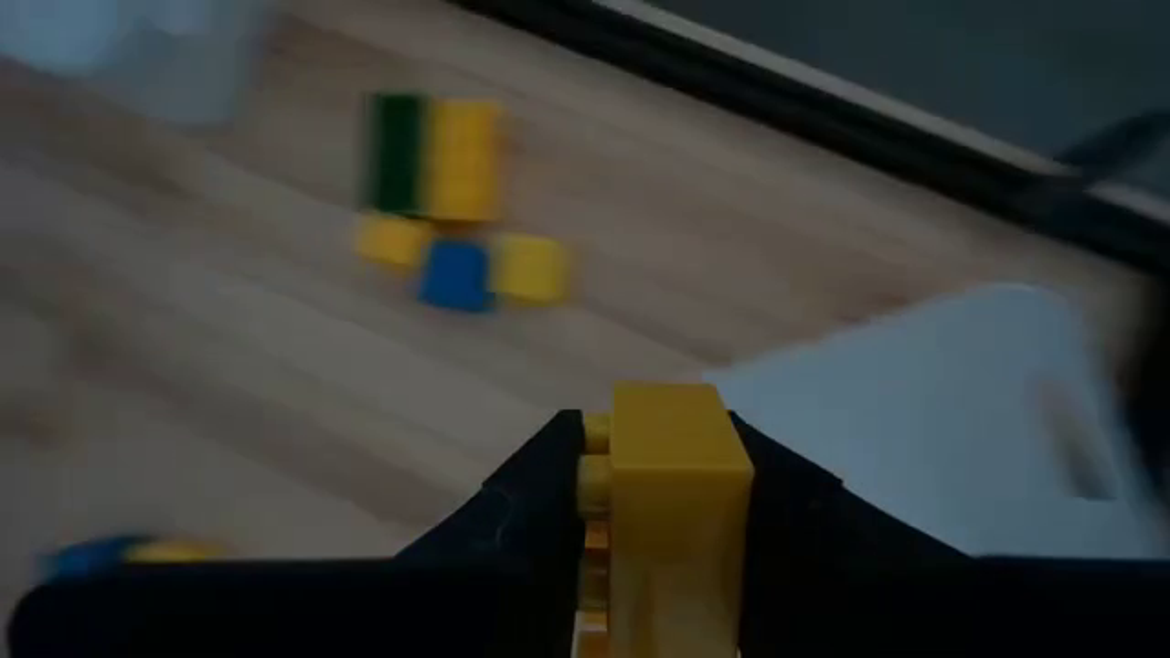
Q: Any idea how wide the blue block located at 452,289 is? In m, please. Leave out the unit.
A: 0.030
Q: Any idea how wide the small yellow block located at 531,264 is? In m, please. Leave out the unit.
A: 0.037
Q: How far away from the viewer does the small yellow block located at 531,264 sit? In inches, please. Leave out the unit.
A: 11.3
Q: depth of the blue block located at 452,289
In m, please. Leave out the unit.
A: 0.287
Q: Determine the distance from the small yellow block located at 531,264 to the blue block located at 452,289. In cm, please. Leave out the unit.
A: 4.0
